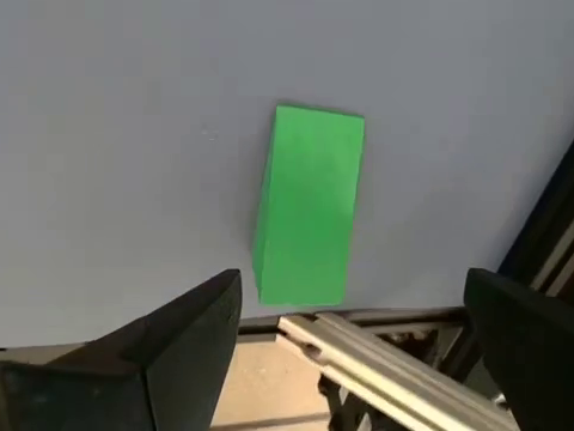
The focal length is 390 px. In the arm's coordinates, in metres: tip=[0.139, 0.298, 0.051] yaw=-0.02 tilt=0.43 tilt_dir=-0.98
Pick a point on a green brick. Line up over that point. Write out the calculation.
Green brick: pixel (310, 205)
Where the gripper would land: (317, 196)
Offset right in the picture ~ -0.003 m
Offset up in the picture ~ -0.003 m
Picture right, in the arm's axes = (cos(yaw), sin(yaw)) = (cos(-0.02), sin(-0.02)) = (1.000, -0.020)
Picture up, in the arm's axes = (-sin(yaw), cos(yaw)) = (0.020, 1.000)
Move = offset right * picture right + offset up * picture up = -0.003 * (1.000, -0.020) + (-0.003) * (0.020, 1.000) = (-0.003, -0.003) m
New position = tip + move = (0.139, 0.298) + (-0.003, -0.003) = (0.136, 0.295) m
Distance to move = sqrt((-0.003)**2 + (-0.003)**2) = 0.004 m
Lined up before moving (within 0.02 m)? 0.004 < 0.02, so yes
